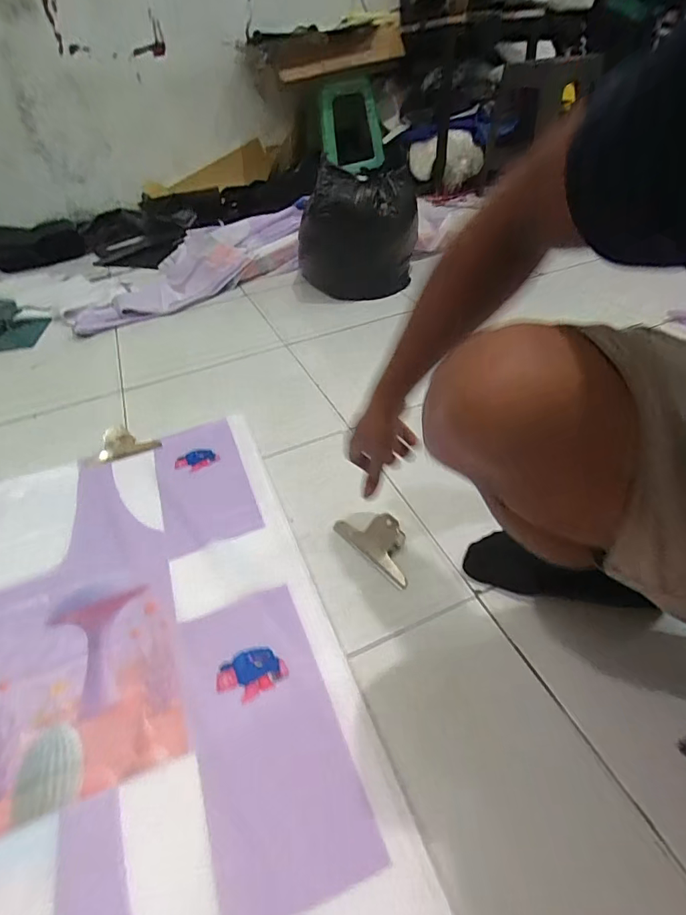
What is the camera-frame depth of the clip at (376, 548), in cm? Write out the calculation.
Edge pixels: (334, 523), (406, 586)
Real span across the view ~ 13.6 cm
Span in the image = sqrt((406 - 334)**2 + (586 - 523)**2) = 96 px
Focal length ~ 460 px
Depth = focal length * real span / span in the image = 460 * 13.6 / 96 = 65.2 cm
